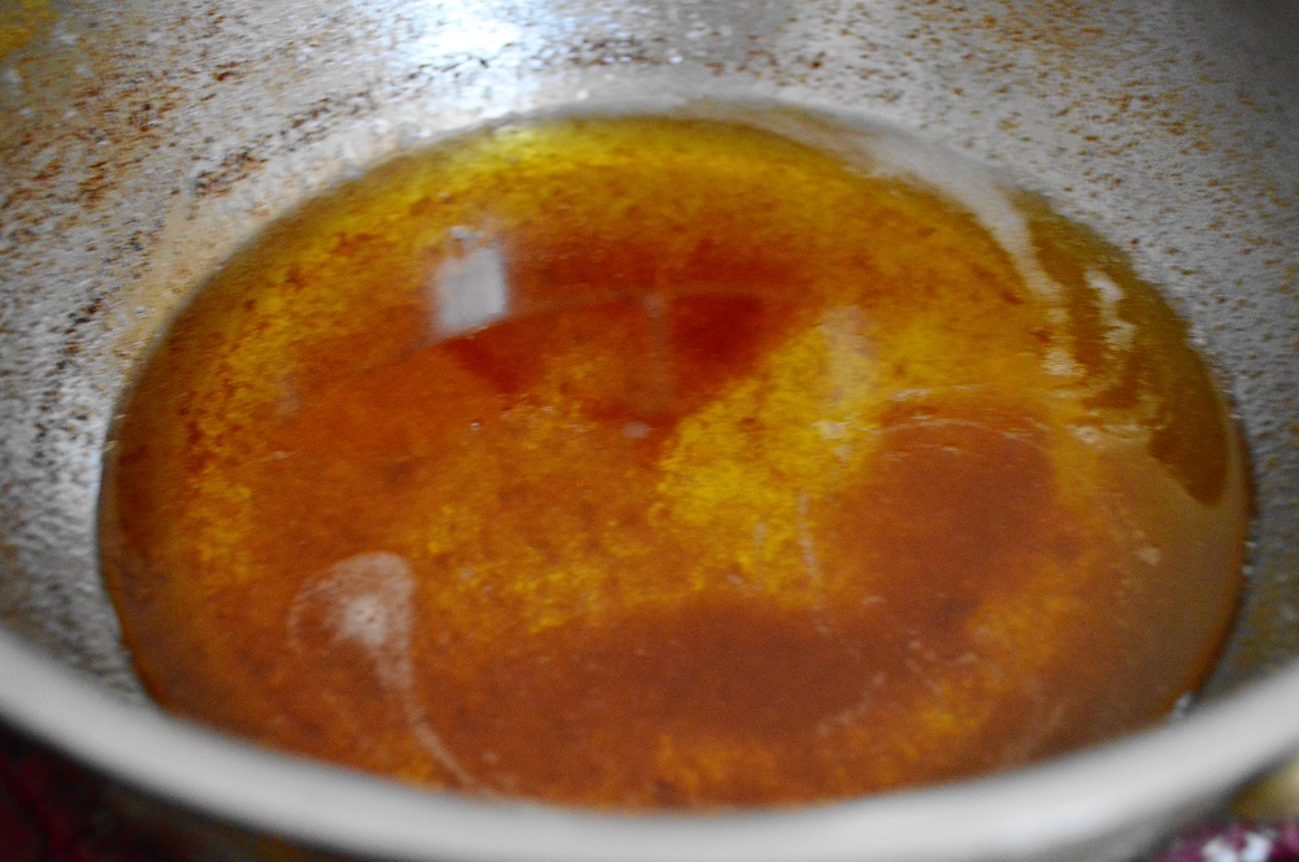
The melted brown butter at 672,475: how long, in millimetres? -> 160
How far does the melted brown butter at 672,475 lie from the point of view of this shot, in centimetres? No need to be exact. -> 25
